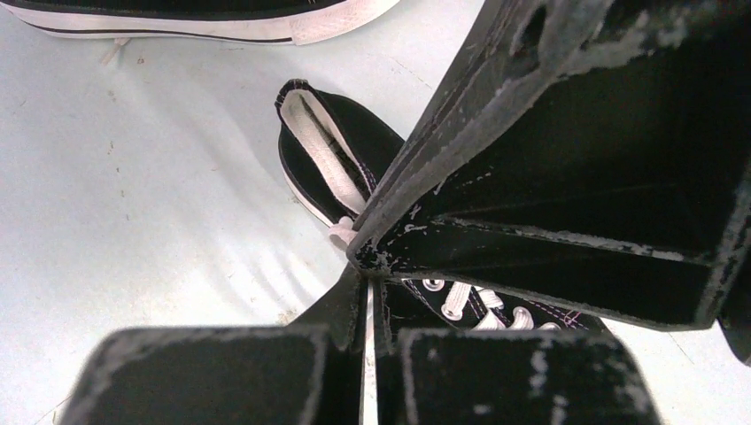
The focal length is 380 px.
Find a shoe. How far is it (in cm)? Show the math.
Pixel: (254, 21)
Edges: (26, 22), (367, 22)
Size in the image = 367 - 26 = 341 px
Actual size ≈ 20.2 cm
Distance from the camera = focal length * actual size / size in the image = 380 * 20.2 / 341 = 22.5 cm
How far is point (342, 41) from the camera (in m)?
0.248
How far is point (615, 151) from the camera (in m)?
0.063
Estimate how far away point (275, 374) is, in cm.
3.2
